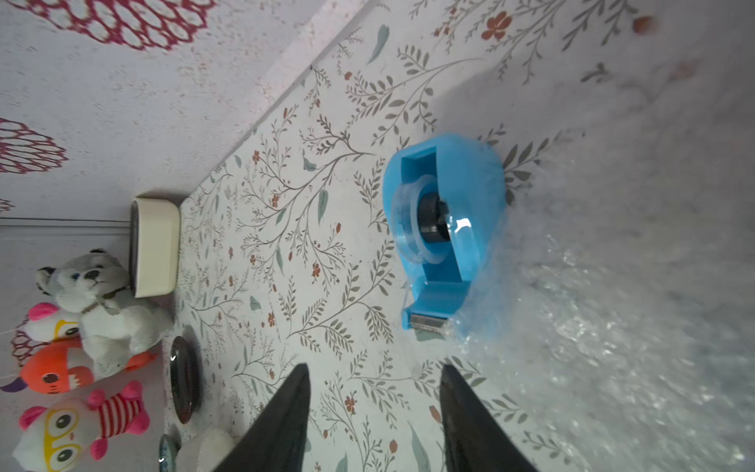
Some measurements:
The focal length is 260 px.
How far in the gripper's pointing direction does the blue tape dispenser lie beyond the fingertips? Measure in millimetres. Digits only.
Answer: 58
what's the in-plane offset to the blue tape dispenser from the tool tip's line
Measure in millimetres. Digits only. Use signs: + is right and down.
Answer: 32, -50
